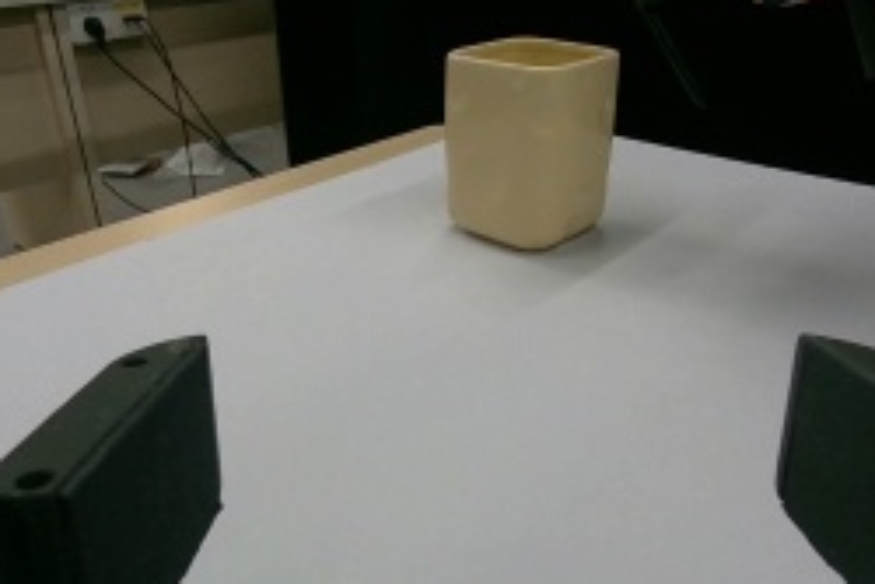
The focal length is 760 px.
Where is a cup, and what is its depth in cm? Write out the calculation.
Location: (530, 145)
Edge pixels: (446, 143), (610, 143)
Size in pixels = 610 - 446 = 164 px
True size ≈ 9.9 cm
Distance from the camera = focal length × true size / size in pixels = 760 × 9.9 / 164 = 45.9 cm
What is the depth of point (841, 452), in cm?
9.2
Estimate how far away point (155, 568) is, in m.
0.08
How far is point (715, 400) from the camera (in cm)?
33.4
